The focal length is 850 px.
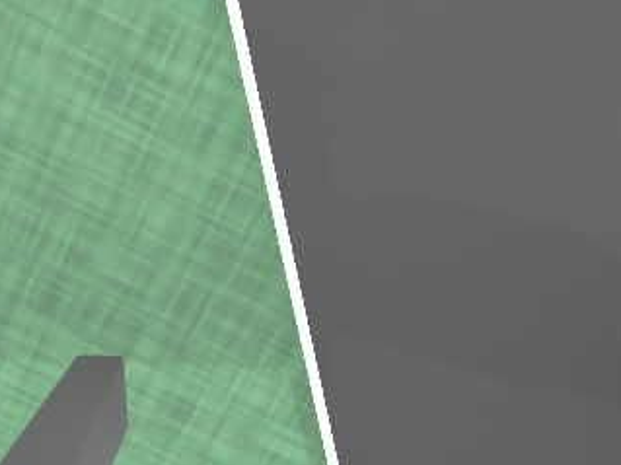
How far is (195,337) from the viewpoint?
15.3cm

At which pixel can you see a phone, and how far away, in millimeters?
(489, 137), 130 millimeters

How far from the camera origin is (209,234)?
0.481 ft

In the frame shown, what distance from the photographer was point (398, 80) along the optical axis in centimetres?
12.8

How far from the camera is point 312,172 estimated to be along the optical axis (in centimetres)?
13.3

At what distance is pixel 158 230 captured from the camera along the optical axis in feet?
0.482

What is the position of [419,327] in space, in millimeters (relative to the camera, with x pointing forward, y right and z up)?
(141, 18, -16)

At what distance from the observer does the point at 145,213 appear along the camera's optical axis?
14.6cm

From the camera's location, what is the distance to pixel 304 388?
155mm

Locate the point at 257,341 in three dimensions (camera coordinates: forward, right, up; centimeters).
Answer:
(15.3, -0.9, -1.9)

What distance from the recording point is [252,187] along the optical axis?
5.64 inches
